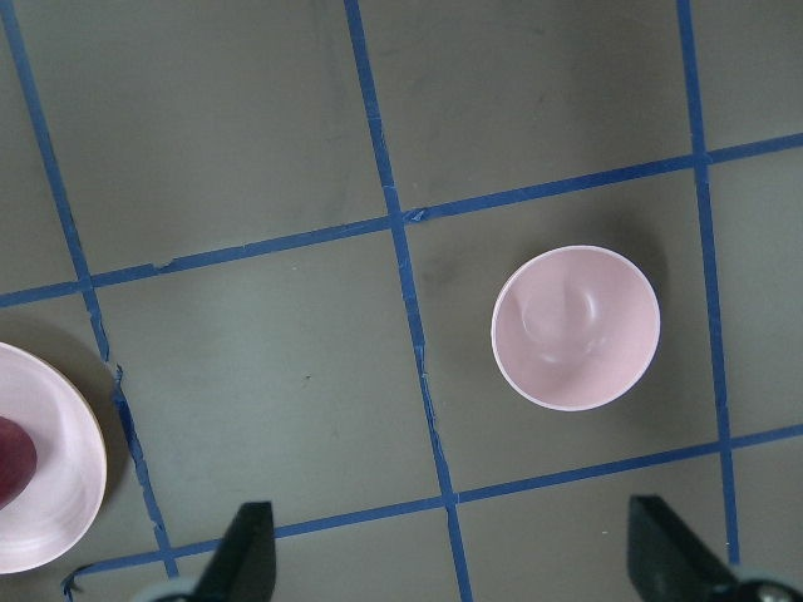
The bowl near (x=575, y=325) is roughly 4.6 inches across.
